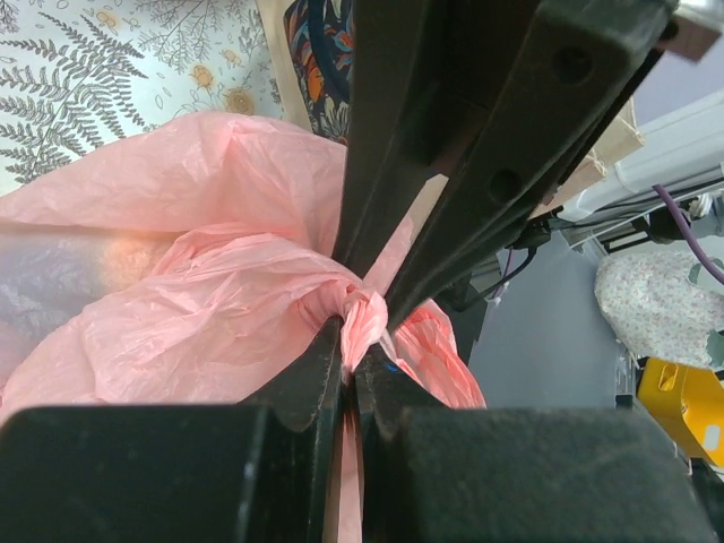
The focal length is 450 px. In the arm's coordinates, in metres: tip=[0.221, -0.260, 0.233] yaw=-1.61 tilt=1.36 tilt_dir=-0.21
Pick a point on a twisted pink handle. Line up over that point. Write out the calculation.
Twisted pink handle: pixel (360, 315)
Spot straight below the gripper: (153, 399)
Error right in the picture ≈ -0.010 m (measured parallel to the ground, though from here the point appears right of the landing spot)
Error up in the picture ≈ -0.002 m
Picture right, in the arm's axes = (cos(yaw), sin(yaw)) = (cos(-1.61), sin(-1.61)) = (-0.039, -0.999)
Picture up, in the arm's axes = (-sin(yaw), cos(yaw)) = (0.999, -0.039)
Move = error right · picture right + error up · picture up = -0.010 · (-0.039, -0.999) + (-0.002) · (0.999, -0.039) = (-0.002, 0.010) m
Target = tip + move = (0.221, -0.260) + (-0.002, 0.010) = (0.219, -0.250) m
Length of the move = √((-0.002)² + 0.010²) = 0.010 m
Lined up already (within 0.02 m)? 0.010 < 0.02, so yes
